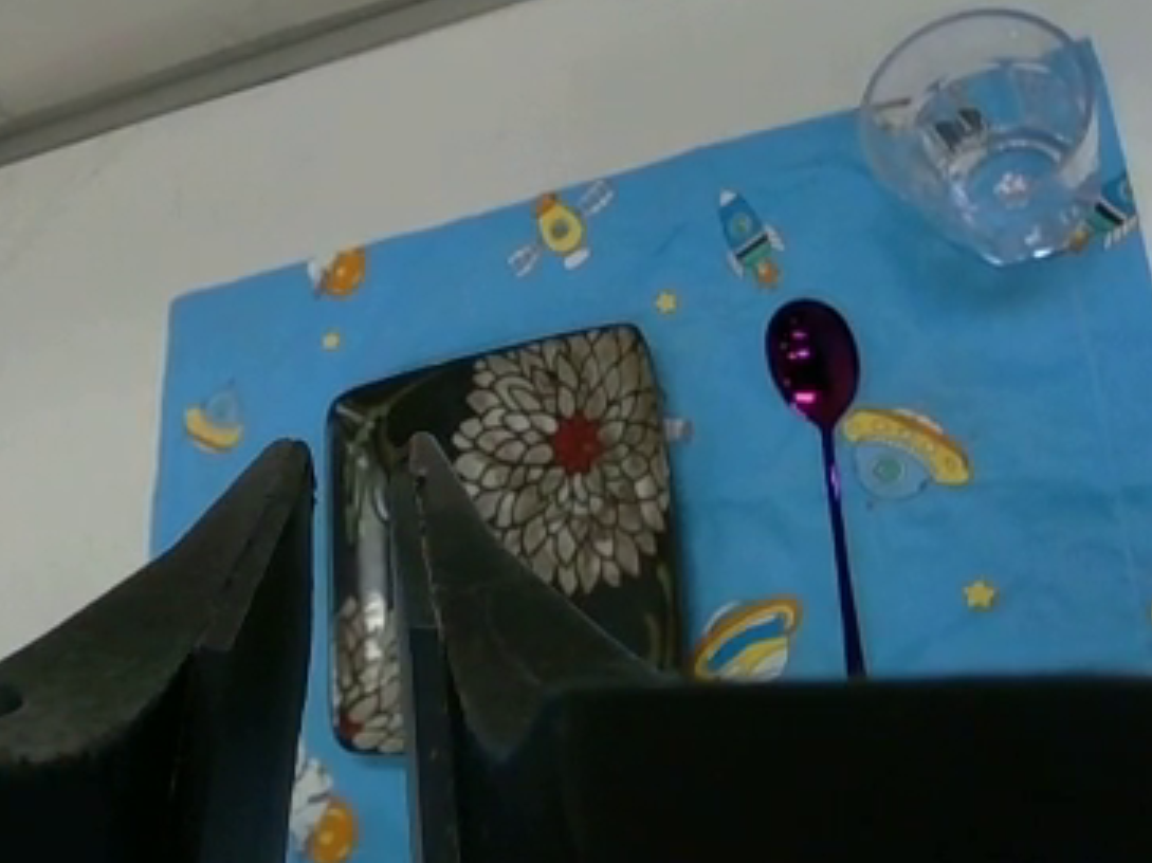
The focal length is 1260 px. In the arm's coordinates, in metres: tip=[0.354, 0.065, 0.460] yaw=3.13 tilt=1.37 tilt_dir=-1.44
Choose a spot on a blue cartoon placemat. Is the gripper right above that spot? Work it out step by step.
Blue cartoon placemat: at (1029, 518)
Spot straight below the gripper: (1048, 748)
Error right in the picture ≈ 0.012 m
Error up in the picture ≈ 0.085 m
Picture right, in the arm's axes = (cos(yaw), sin(yaw)) = (cos(3.13), sin(3.13)) = (-1.000, 0.012)
Picture up, in the arm's axes = (-sin(yaw), cos(yaw)) = (-0.012, -1.000)
Move = error right × picture right + error up × picture up = 0.012 × (-1.000, 0.012) + 0.085 × (-0.012, -1.000) = (-0.013, -0.085) m
Goal = tip + move = (0.354, 0.065) + (-0.013, -0.085) = (0.341, -0.020) m
Length of the move = √((-0.013)² + (-0.085)²) = 0.086 m
Lined up (within 0.02 m)? 0.086 ≥ 0.02, so no
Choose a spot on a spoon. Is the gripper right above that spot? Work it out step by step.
Spoon: at (810, 347)
Spot straight below the gripper: (1048, 748)
Error right in the picture ≈ -0.058 m
Error up in the picture ≈ 0.171 m
Picture right, in the arm's axes = (cos(yaw), sin(yaw)) = (cos(3.13), sin(3.13)) = (-1.000, 0.012)
Picture up, in the arm's axes = (-sin(yaw), cos(yaw)) = (-0.012, -1.000)
Move = error right × picture right + error up × picture up = -0.058 × (-1.000, 0.012) + 0.171 × (-0.012, -1.000) = (0.056, -0.172) m
Goal = tip + move = (0.354, 0.065) + (0.056, -0.172) = (0.410, -0.107) m
Length of the move = √(0.056² + (-0.172)²) = 0.181 m
Lined up (within 0.02 m)? 0.181 ≥ 0.02, so no
